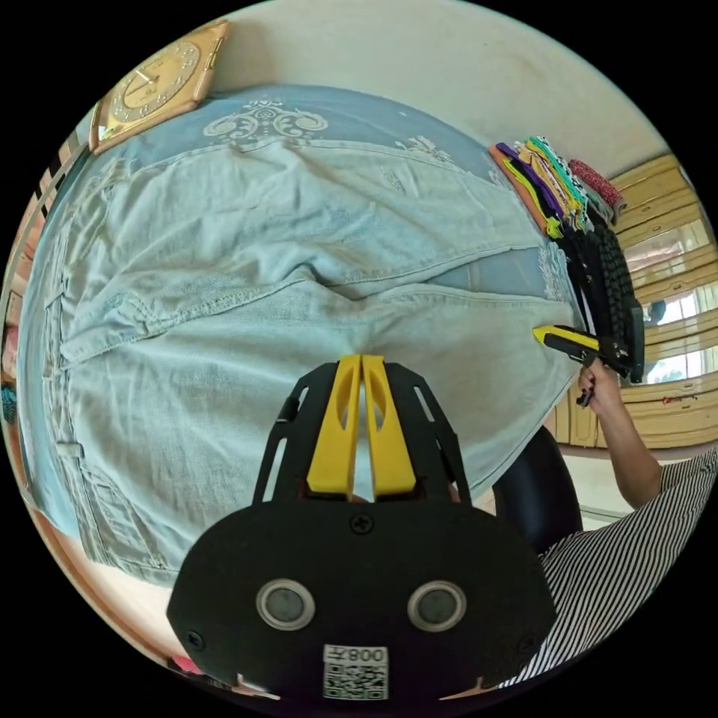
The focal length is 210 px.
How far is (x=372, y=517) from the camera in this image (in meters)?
0.048

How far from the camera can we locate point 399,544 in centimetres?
4.2

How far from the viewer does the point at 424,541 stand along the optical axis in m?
0.042

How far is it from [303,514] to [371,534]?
19 mm

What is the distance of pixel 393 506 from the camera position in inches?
2.00

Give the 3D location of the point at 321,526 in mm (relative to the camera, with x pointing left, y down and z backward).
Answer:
(11, 43, -46)

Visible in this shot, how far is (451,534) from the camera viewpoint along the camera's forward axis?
0.141 ft

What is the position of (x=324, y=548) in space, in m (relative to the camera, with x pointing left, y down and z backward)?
(0.009, 0.047, -0.041)

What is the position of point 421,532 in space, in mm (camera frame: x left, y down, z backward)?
(-16, 45, -44)

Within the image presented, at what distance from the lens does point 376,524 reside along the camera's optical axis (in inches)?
1.84

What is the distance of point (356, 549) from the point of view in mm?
41

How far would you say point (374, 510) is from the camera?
0.050 meters

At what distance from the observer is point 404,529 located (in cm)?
4.5
